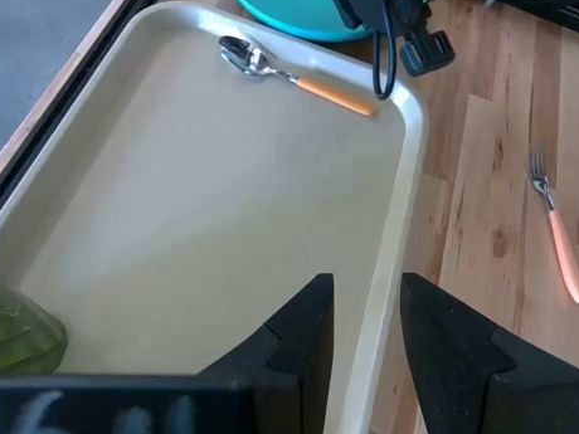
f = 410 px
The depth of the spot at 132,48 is 46.5 centimeters.
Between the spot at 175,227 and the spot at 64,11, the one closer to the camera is the spot at 175,227.
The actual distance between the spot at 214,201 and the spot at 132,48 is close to 19.8 centimeters.
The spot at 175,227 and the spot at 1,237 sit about 13.7 centimeters from each other.
